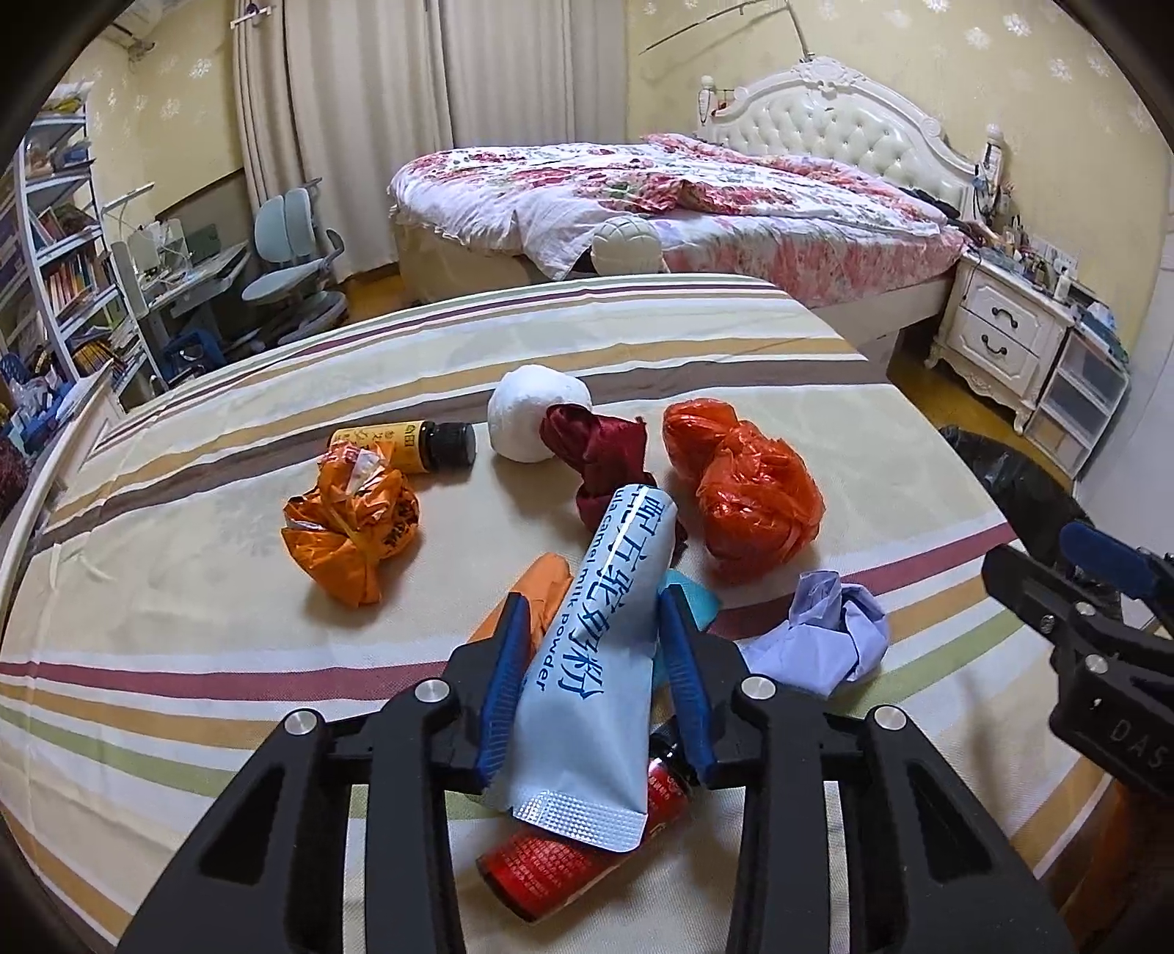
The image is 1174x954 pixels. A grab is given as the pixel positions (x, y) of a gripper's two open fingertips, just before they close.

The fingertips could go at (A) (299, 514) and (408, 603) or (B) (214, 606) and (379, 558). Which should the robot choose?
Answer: A

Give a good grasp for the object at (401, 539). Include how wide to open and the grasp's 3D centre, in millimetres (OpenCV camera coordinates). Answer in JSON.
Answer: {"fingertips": [[271, 563], [459, 507]], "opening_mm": 85, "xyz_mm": [-91, 17, 157]}

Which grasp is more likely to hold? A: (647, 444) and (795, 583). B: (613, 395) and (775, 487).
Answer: A

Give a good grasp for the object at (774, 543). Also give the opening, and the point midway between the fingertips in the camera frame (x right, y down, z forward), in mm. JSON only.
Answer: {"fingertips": [[637, 452], [825, 564]], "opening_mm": 85, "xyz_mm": [49, 4, 159]}

